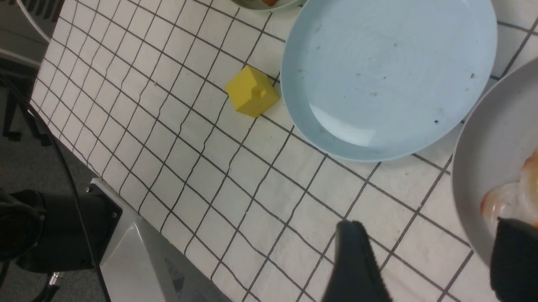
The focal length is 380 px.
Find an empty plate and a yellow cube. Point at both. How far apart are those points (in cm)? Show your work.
Empty plate: pixel (391, 71), depth ≈ 33.8 cm
Yellow cube: pixel (251, 91), depth ≈ 37.9 cm
Difference across the image ≈ 12.6 cm
Depth difference = 37.9 - 33.8 = 4.1 cm
Straight-line distance = sqrt(difference across the image^2 + depth difference^2) = sqrt(12.6^2 + 4.1^2) = 13.3 cm
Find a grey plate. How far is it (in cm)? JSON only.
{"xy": [483, 147], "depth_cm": 28.7}
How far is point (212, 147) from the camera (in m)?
0.441
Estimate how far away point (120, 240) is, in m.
0.496
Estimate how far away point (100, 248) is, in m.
0.499
